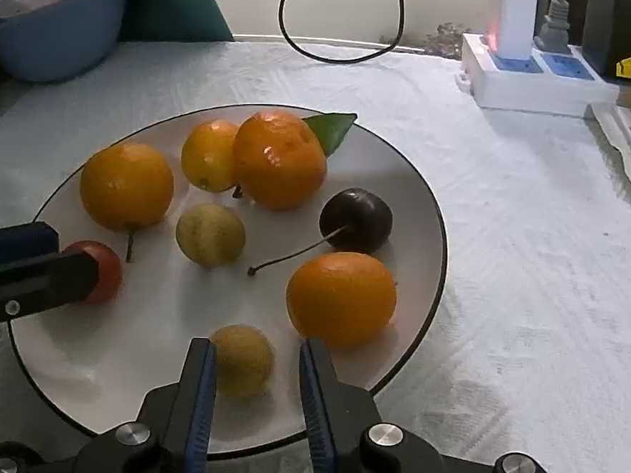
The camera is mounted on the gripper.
Operator: Would the small yellow fruit at (209, 234) take up more of the picture if it were relocated to the tan longan's position?
Robot: yes
Operator: Starting above the tan longan, does the gripper need to move left in the image to reach the dark cherry at (355, 219)?
Robot: no
Operator: Reading the picture like a line of English text, which of the tan longan or the dark cherry at (355, 219) would you reach last?
Robot: the dark cherry
